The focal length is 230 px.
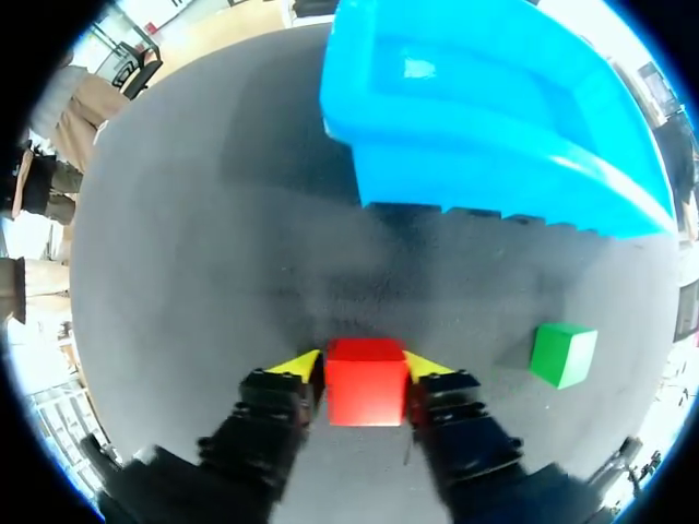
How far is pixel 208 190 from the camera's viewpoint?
0.350 ft

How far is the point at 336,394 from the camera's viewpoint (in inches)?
3.00

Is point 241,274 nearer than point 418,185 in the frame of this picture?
No

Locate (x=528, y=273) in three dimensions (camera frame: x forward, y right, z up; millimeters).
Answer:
(99, 89, -3)

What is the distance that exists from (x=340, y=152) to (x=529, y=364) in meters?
0.157

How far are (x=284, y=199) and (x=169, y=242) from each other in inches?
3.29

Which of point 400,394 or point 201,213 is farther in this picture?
point 201,213

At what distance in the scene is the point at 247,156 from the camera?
107 millimetres

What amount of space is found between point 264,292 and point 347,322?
42 millimetres

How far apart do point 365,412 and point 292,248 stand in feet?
0.255

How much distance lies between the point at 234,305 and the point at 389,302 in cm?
7.7

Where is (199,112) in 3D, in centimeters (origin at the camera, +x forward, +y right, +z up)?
(11.2, -12.1, 11.6)

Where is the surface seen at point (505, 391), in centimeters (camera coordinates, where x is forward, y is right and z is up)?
(9.7, 8.2, -7.0)

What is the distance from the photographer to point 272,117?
10.8cm

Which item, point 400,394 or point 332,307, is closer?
point 400,394

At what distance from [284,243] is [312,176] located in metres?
0.036

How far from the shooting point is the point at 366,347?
3.55 inches

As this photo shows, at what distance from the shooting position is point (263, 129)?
10.8cm

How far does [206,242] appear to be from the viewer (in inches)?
4.15

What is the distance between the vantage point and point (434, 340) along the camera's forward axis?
0.325ft

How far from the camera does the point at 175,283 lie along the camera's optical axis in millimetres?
105
